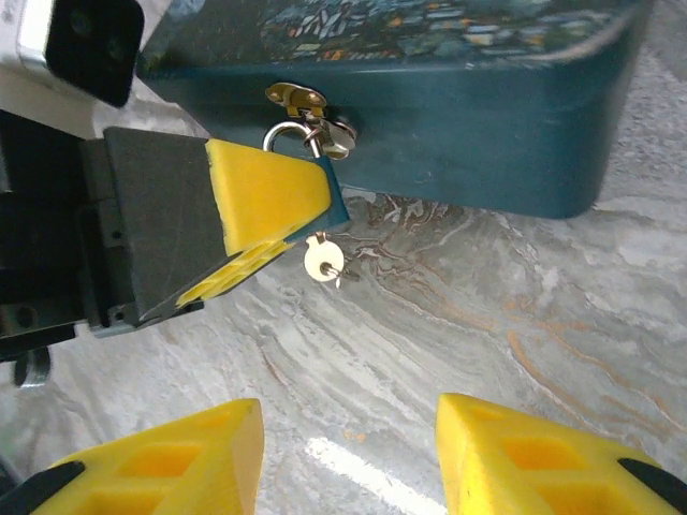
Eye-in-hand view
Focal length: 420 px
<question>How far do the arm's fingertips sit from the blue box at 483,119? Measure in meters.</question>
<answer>0.083</answer>
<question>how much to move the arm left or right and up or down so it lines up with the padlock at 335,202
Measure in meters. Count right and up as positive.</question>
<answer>(-0.005, 0.027)</answer>
